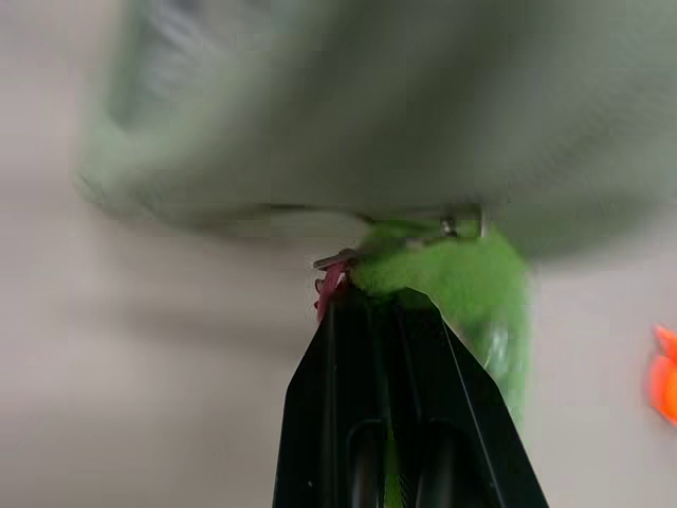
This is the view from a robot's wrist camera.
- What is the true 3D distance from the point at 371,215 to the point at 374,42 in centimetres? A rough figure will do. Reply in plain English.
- The distance separating the point at 371,215 and the point at 374,42 is roughly 3 centimetres.
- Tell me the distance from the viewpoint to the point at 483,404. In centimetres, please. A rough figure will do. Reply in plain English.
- From the viewpoint of this photo, the point at 483,404 is 6 centimetres away.
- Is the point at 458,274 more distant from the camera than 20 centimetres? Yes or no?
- No.
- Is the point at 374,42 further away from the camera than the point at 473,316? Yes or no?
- No.
